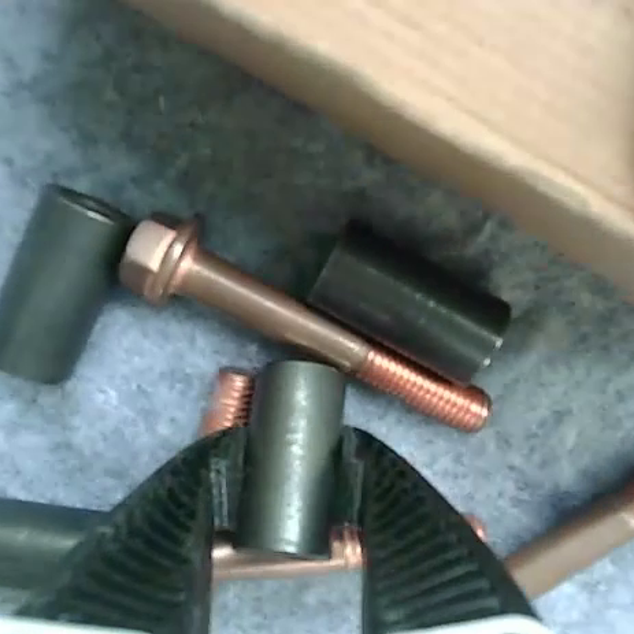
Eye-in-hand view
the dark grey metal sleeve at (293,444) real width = 1.7 cm
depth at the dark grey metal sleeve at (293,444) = 10.9 cm
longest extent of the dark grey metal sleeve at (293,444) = 3.3 cm
